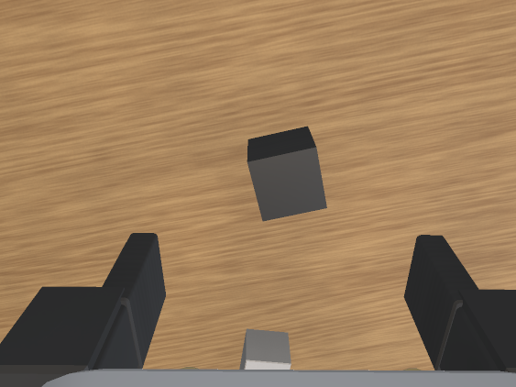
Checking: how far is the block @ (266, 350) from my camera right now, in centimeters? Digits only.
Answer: 22.3
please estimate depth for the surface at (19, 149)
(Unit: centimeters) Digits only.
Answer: 18.7
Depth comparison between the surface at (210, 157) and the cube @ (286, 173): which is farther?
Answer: surface at (210, 157)
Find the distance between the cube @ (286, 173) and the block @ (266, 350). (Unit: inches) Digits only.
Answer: 4.4
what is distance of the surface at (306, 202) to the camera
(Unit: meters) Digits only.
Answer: 0.169
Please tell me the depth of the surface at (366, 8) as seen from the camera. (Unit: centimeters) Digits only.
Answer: 16.2
